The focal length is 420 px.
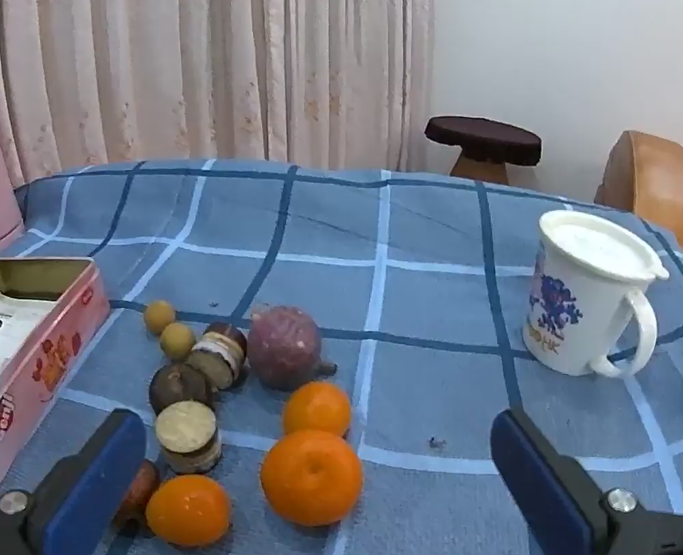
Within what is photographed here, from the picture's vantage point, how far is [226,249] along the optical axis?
0.405 metres

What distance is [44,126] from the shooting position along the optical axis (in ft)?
2.880

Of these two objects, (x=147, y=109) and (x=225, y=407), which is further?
(x=147, y=109)

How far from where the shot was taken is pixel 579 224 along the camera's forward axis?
0.284 metres

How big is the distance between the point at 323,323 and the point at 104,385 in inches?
6.58

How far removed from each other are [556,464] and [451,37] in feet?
8.755

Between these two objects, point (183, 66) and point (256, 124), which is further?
point (256, 124)

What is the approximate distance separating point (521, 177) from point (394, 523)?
238.2 cm

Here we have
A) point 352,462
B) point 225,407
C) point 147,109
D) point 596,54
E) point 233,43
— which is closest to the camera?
point 352,462

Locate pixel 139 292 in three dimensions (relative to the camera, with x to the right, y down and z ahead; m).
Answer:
(-0.178, 0.012, 0.338)

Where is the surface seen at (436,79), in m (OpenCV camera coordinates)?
(0.606, -1.235, 2.346)

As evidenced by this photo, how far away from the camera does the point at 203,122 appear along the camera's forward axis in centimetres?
134.7

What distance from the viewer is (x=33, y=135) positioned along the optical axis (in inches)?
34.13

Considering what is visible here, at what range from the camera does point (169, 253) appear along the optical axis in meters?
0.390

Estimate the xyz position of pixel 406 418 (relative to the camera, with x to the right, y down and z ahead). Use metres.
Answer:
(0.040, 0.084, 0.239)

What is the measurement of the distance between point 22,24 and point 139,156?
0.614 meters

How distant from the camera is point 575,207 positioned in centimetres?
41.2

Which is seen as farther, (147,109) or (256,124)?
(256,124)

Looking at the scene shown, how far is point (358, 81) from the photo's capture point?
195.9cm

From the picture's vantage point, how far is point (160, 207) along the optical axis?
44.7cm

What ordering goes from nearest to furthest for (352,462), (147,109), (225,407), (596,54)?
(352,462) → (225,407) → (147,109) → (596,54)

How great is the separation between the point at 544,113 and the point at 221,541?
2566 millimetres

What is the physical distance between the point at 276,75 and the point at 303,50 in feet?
0.766
